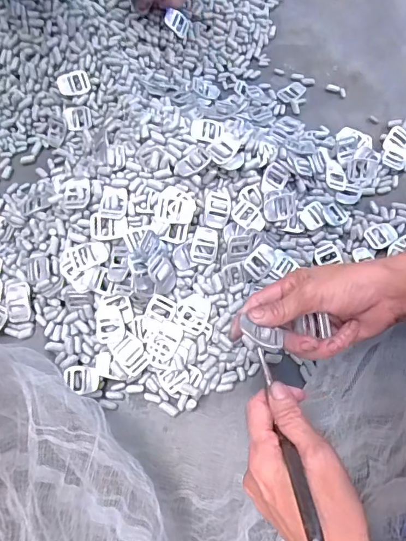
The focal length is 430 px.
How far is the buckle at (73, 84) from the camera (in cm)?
54.1
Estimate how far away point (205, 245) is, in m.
0.468
